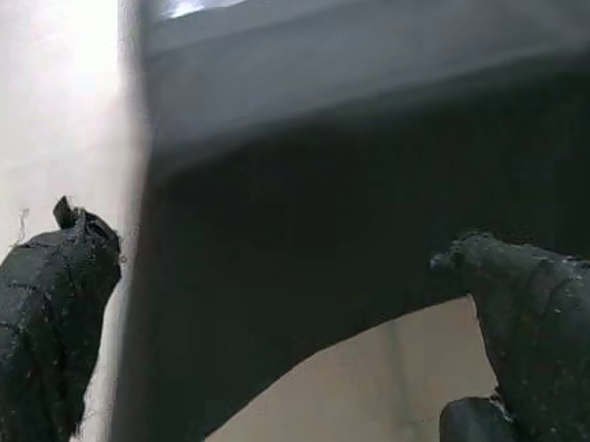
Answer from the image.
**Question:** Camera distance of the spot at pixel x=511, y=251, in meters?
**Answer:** That's 0.094 meters.

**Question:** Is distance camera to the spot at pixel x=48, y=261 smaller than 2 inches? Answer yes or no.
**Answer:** No

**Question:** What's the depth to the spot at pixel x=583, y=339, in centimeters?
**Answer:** 7.5 centimeters or so.

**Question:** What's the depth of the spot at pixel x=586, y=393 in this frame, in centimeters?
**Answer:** The camera is 7.4 centimeters from the spot at pixel x=586, y=393.

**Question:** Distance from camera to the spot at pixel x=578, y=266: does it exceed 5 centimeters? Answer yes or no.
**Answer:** Yes

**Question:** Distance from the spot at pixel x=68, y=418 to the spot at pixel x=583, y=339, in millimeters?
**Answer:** Close to 71 millimeters.

